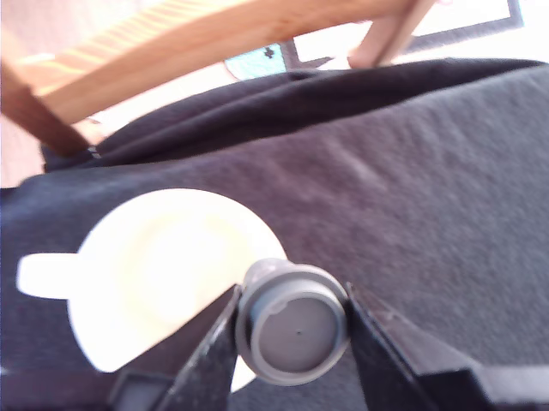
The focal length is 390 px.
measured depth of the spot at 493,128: 28 centimeters
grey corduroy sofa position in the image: can't see any grey corduroy sofa
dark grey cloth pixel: 412,171
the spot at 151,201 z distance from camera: 22 centimeters
